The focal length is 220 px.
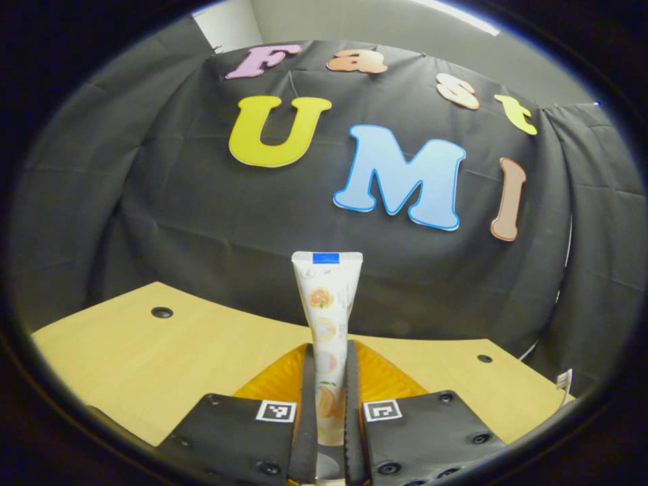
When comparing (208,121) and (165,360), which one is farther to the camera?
(208,121)

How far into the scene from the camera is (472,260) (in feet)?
1.792

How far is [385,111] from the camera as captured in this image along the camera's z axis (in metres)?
0.562

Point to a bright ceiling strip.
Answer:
(457, 17)

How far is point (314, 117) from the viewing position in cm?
57.9

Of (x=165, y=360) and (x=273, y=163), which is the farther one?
(x=273, y=163)

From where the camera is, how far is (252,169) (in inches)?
23.44

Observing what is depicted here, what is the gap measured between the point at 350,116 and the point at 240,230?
1.727 feet

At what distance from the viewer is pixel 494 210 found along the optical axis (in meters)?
0.510

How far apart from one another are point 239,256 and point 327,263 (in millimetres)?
544

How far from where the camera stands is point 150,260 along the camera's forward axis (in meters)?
0.592

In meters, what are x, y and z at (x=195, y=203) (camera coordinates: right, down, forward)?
(-0.413, -0.146, 0.596)

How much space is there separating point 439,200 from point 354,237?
0.288m

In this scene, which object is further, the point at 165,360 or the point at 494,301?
the point at 494,301

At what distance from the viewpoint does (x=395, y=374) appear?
80mm

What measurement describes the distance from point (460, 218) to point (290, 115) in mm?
654

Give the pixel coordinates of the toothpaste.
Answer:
(327, 318)

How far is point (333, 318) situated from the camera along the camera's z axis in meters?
0.102

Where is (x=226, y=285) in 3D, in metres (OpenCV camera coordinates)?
(-0.296, 0.143, 0.595)
